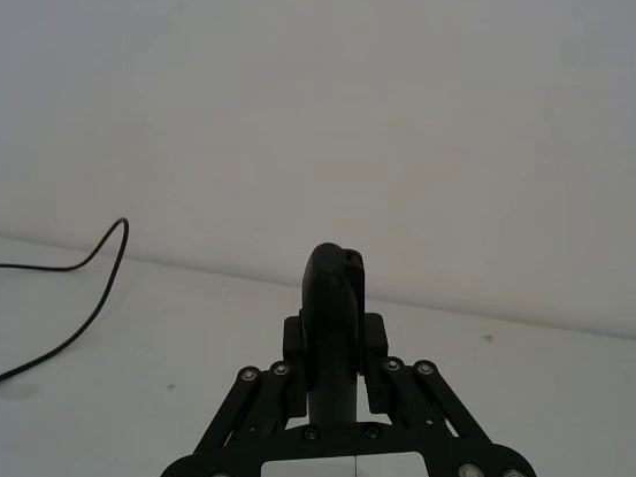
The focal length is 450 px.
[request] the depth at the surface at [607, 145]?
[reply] 0.378 m
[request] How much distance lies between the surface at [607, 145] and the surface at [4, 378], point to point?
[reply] 0.504 m
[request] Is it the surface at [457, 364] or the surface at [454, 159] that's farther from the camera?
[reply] the surface at [454, 159]
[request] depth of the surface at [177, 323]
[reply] 0.370 m
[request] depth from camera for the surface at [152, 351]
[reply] 0.343 m
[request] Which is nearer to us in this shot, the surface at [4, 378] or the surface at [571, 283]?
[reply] the surface at [4, 378]
